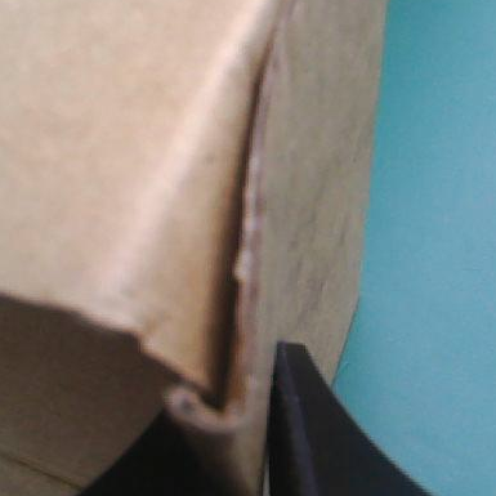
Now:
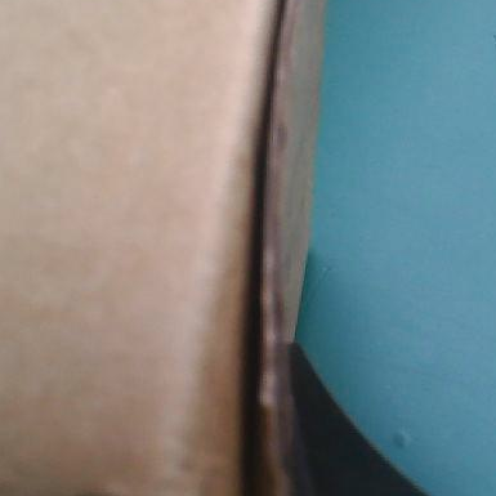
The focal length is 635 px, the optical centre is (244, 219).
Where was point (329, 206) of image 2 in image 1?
[366, 293]
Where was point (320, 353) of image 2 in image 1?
hidden
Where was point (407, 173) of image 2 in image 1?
[453, 269]
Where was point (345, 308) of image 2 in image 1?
[375, 407]
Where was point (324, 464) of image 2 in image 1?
on the gripper
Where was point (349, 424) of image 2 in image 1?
on the gripper
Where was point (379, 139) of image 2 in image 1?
[425, 231]
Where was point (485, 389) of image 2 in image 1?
out of view
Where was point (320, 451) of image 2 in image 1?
on the gripper
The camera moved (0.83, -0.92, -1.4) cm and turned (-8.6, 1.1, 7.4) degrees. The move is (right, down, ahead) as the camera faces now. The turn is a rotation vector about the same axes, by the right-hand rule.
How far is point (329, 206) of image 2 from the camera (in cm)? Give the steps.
Same point in image 1: (366, 293)
Lens distortion: small
With the camera's turn undone = (366, 293) rotated by (8.6, -1.1, -7.4) degrees = (355, 182)
Parallax in x = 355 - 329 = 26 px
Pixels from centre = 355 - 244 = 111 px
Depth = (focal length · move right - pixels from centre · move ahead) / parallax = (635 · 0.83 - 111 · (-1.4)) / 26 = (527.05 - (-155.4)) / 26 = 682.45 / 26 = 26.2 cm
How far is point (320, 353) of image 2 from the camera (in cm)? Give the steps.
Same point in image 1: hidden, so can't triangulate
Estimated depth ≈ 24.5 cm
